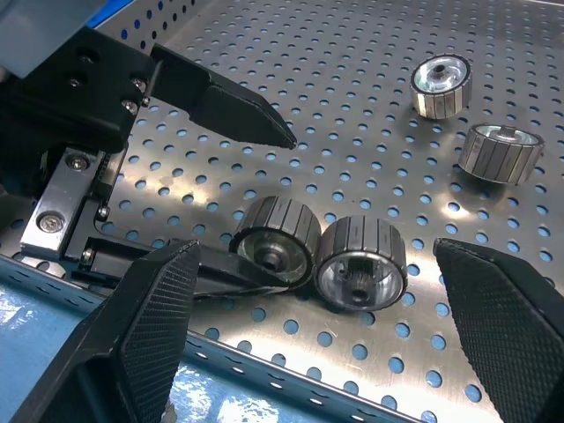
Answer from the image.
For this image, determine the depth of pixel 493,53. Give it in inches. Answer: 12.0 inches.
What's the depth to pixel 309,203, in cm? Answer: 20.2 centimeters.
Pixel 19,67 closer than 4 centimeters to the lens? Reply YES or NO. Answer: NO.
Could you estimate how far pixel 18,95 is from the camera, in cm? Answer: 9.7 centimeters.
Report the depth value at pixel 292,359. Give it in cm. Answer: 14.9 centimeters.
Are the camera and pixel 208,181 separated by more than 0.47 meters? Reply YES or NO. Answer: NO.
